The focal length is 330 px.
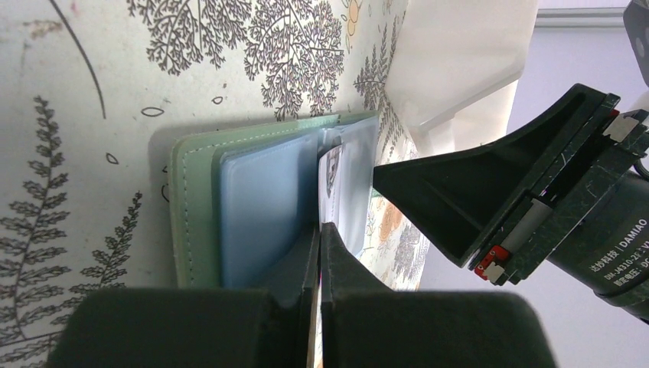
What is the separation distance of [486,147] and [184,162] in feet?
0.47

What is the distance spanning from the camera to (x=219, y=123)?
0.10m

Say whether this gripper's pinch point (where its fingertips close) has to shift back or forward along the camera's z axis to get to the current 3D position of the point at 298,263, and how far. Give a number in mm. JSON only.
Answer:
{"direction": "back", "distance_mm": 54}

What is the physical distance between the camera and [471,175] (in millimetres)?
176

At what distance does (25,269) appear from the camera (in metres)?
0.06

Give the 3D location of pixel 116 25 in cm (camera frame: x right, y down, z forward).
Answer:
(-4.4, -3.4, 6.8)

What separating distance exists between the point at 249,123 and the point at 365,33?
0.10 meters

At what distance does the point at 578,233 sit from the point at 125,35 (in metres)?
0.18

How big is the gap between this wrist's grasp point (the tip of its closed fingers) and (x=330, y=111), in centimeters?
5.7

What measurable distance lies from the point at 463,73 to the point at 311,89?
0.337 ft

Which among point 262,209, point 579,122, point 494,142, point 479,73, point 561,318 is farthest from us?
point 561,318

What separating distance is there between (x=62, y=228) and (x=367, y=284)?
2.67 inches

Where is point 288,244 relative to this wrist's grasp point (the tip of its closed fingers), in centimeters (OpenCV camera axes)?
(-1.3, 0.5, -1.3)

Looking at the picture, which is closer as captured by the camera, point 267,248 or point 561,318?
point 267,248

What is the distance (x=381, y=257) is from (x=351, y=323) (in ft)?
0.96

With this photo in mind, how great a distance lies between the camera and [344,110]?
17.4 centimetres

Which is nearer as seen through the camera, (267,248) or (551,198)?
(267,248)

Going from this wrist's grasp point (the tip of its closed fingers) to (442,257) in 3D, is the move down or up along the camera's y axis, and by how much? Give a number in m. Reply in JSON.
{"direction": "down", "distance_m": 0.124}

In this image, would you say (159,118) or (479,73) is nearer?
(159,118)

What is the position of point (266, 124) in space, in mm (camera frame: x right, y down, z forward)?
(-21, -22, 117)

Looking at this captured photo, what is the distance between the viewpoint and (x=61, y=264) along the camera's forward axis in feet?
0.23

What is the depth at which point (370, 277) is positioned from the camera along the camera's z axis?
0.09m

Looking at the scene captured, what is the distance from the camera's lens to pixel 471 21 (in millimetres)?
195

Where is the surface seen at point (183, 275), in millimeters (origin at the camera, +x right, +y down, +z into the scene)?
(-40, 24, 91)

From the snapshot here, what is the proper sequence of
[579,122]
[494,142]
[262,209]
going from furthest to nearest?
[494,142] → [579,122] → [262,209]

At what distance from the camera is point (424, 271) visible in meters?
0.69

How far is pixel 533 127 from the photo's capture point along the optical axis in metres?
0.15
